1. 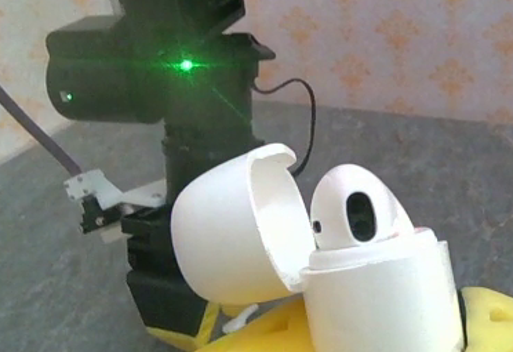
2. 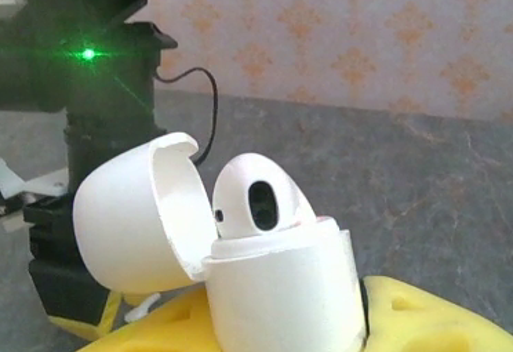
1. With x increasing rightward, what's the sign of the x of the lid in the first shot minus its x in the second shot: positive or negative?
Positive.
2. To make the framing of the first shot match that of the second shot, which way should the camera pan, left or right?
Right.
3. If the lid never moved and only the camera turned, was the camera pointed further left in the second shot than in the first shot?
No.
